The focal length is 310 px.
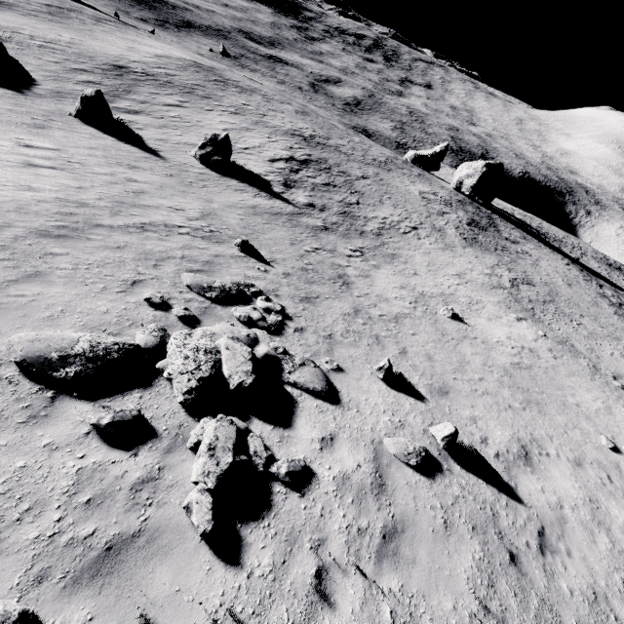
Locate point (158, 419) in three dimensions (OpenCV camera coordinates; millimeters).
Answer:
(-2792, 1959, 5672)

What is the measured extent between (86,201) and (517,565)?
1707 cm

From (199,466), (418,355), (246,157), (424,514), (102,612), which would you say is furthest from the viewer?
(246,157)

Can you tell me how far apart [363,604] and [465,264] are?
82.5 ft

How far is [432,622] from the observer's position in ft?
14.9

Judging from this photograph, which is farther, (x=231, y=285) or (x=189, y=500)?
(x=231, y=285)

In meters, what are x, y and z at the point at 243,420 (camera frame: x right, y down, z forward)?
(-1.40, 2.21, 6.34)

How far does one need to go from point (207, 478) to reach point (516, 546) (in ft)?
20.6

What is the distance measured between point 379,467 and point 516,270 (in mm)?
28719

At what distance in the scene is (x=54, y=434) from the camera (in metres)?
4.80

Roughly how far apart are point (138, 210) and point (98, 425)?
11.3 metres

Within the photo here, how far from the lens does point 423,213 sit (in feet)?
107

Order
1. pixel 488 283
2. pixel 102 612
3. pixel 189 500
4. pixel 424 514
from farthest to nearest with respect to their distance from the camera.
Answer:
pixel 488 283
pixel 424 514
pixel 189 500
pixel 102 612

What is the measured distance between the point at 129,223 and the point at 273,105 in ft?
139

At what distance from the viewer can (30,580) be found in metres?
3.48

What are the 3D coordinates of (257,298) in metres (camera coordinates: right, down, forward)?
(-1.87, -0.46, 10.80)

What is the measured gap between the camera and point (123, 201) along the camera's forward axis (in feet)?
44.9

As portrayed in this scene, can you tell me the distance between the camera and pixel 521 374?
13.5m

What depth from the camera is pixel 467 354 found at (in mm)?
13344

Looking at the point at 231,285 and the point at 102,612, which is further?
the point at 231,285

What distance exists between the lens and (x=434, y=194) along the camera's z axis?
1597 inches

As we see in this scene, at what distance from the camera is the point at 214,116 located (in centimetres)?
3253

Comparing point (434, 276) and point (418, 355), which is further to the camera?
point (434, 276)
